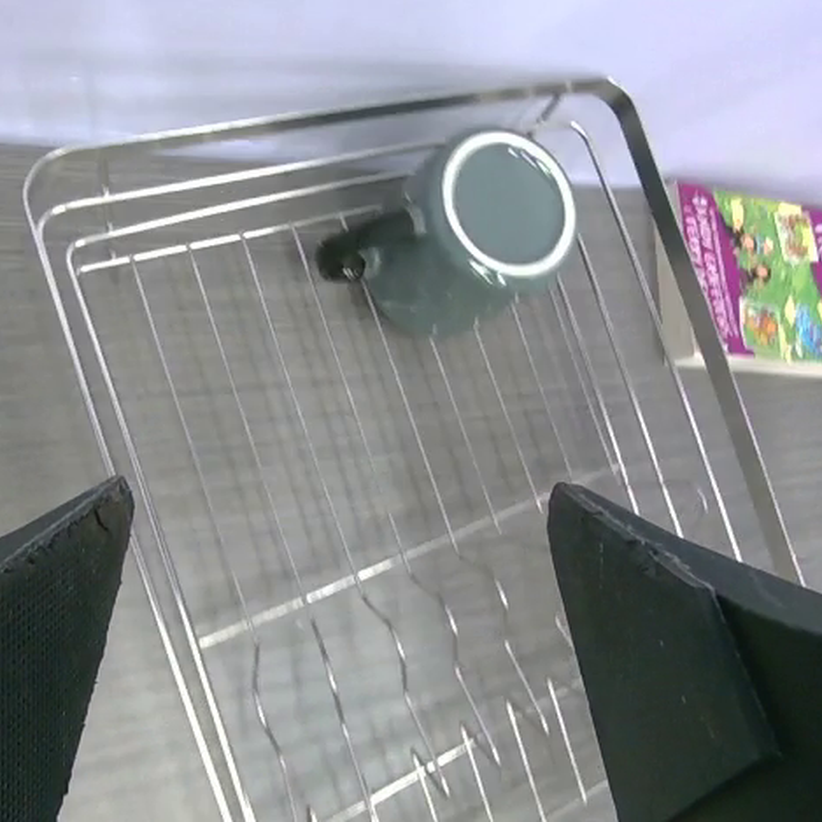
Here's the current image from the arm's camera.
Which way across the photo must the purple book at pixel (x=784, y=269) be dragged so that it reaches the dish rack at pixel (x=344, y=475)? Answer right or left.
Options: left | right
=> left
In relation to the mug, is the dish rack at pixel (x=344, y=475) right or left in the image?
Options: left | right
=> left
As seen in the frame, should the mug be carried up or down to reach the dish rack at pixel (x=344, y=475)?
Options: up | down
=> down
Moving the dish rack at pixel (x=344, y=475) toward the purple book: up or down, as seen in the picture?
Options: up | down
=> up
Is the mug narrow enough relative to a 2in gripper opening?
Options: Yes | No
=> No
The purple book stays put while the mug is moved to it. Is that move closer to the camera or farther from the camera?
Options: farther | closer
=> farther
